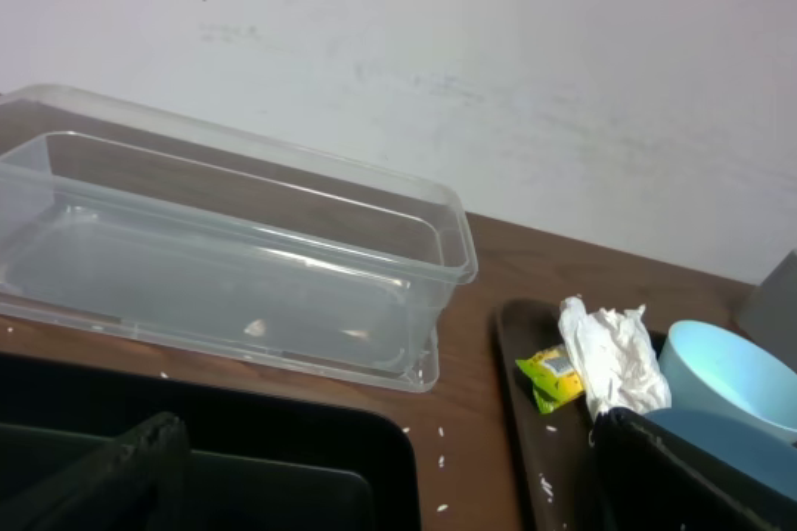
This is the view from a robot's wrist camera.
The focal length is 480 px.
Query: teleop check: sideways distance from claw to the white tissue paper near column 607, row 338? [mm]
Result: The lateral offset of the white tissue paper from the gripper fingertips is 168mm to the right.
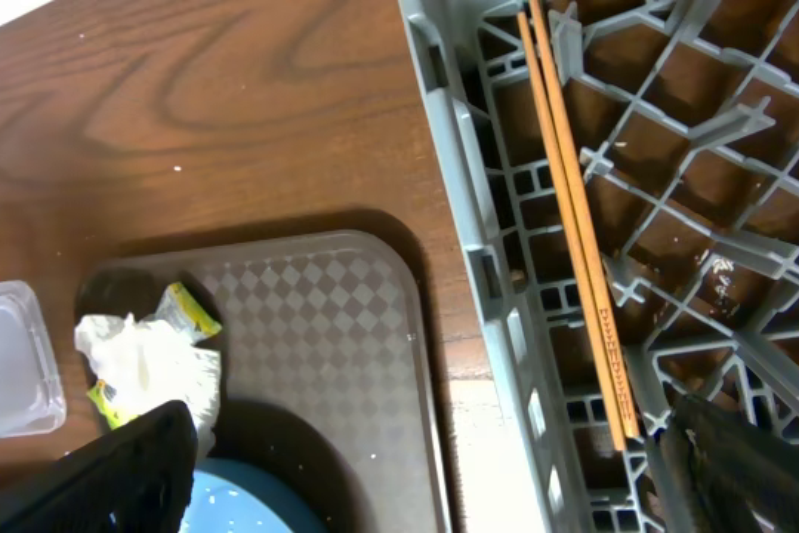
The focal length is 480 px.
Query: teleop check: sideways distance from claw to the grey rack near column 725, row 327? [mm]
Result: The lateral offset of the grey rack from the gripper fingertips is 152mm to the right.
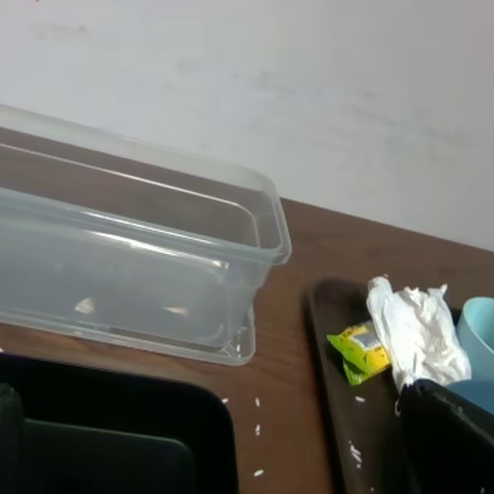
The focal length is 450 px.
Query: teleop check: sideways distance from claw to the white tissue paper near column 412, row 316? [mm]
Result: The lateral offset of the white tissue paper from the gripper fingertips is 169mm to the right.
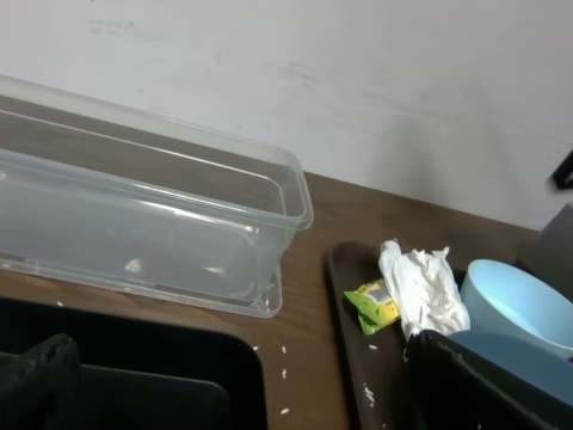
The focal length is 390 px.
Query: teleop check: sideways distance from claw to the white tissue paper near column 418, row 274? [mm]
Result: The lateral offset of the white tissue paper from the gripper fingertips is 168mm to the right.
